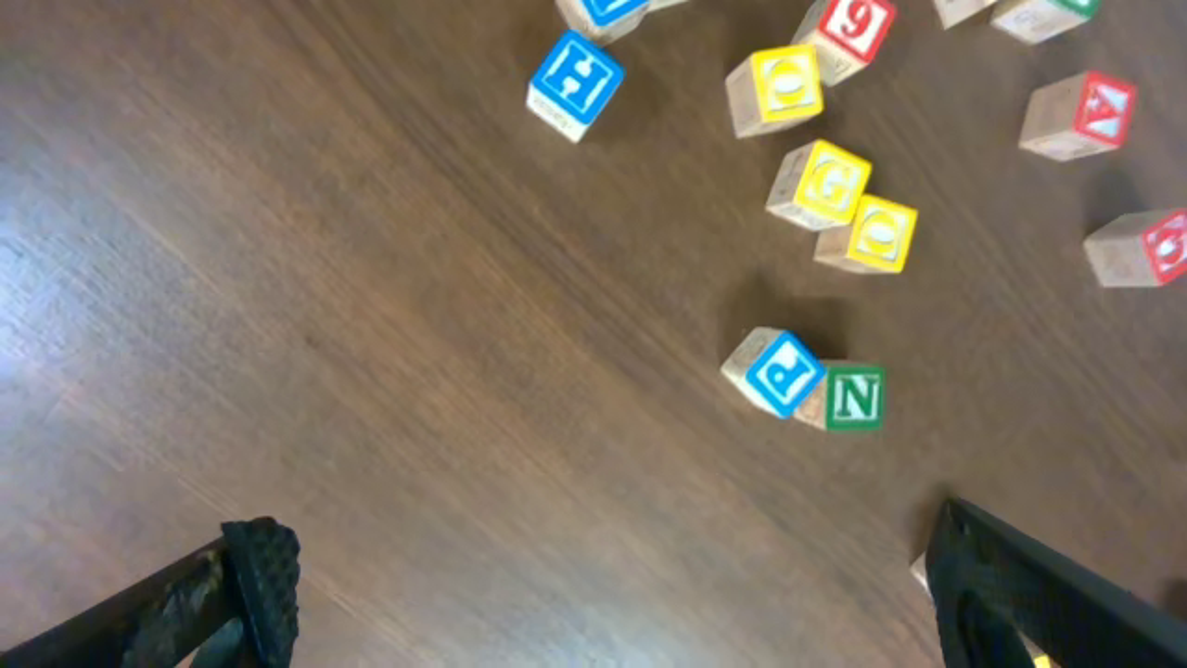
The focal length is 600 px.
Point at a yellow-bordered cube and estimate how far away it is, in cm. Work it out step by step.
Position in the image: (867, 247)
Opposite edges: (855, 270), (879, 198)
Span in the image = √((879 - 855)² + (270 - 198)²) = 76 px
Real span ≈ 3.5 cm
Depth = focal length · real span / span in the image = 600 · 3.5 / 76 = 27.6 cm
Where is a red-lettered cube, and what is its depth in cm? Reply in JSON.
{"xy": [850, 45], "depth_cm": 27.2}
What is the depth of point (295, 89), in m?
0.263
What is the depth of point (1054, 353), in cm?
33.5
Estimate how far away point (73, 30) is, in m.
0.248
